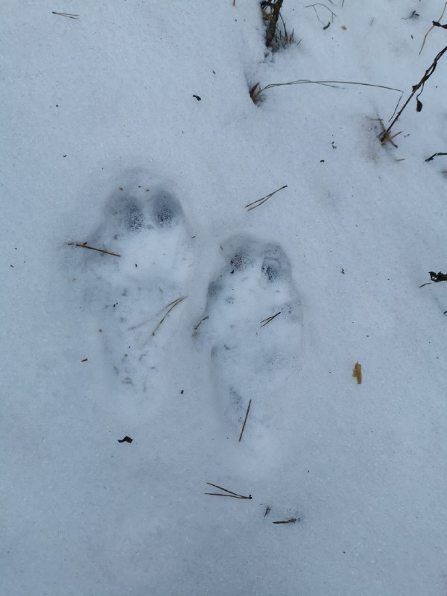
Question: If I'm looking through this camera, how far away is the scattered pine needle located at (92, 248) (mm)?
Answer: The scattered pine needle located at (92, 248) sits about 449 mm away.

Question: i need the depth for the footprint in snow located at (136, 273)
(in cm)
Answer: About 45.9 cm.

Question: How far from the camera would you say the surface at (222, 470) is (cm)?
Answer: It's roughly 44.8 cm from the lens.

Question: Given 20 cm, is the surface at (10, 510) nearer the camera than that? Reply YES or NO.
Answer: NO

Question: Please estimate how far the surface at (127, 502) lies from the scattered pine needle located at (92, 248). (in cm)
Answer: 21.4 cm

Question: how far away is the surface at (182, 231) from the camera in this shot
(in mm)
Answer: About 461 mm from the camera.

